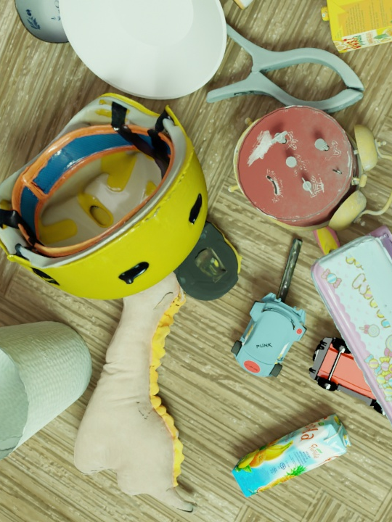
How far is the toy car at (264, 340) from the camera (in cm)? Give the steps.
Endpoints: (286, 304), (248, 372)
Physical span ≈ 8.0 cm
Span in the image = sqrt((286 - 248)^2 + (372 - 304)^2) = 78 px
Focal length ≈ 670 px
Depth = focal length * physical span / span in the image = 670 * 8.0 / 78 = 68.7 cm
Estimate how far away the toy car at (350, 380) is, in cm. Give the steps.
Endpoints: (335, 337), (378, 412)
Physical span ≈ 8.7 cm
Span in the image = sqrt((378 - 335)^2 + (412 - 337)^2) = 86 px
Depth = focal length * physical span / span in the image = 670 * 8.7 / 86 = 67.8 cm
